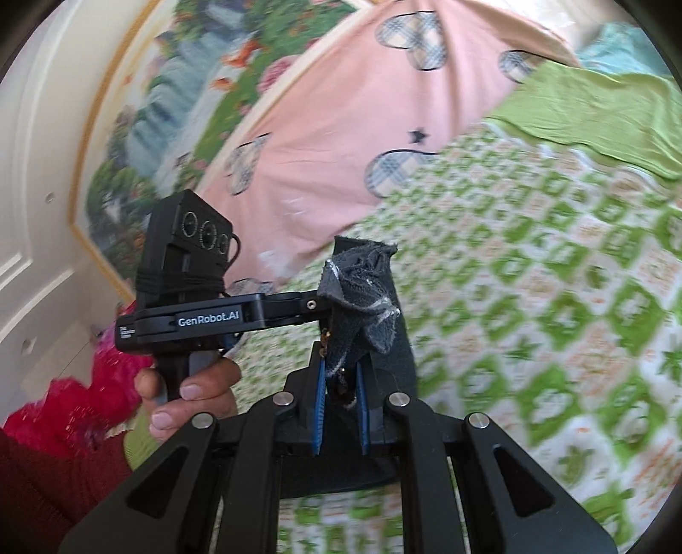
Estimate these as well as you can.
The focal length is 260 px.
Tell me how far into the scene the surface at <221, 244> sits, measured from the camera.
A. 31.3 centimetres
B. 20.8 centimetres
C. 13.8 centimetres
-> B
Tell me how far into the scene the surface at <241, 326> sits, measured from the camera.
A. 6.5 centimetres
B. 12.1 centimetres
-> B
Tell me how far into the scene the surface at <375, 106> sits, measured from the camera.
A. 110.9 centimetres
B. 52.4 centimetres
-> B
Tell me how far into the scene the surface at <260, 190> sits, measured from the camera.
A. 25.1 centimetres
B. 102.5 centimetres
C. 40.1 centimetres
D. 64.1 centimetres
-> D
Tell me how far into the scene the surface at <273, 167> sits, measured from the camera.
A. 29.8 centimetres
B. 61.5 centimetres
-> B
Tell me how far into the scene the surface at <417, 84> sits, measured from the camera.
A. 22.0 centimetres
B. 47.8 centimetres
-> B
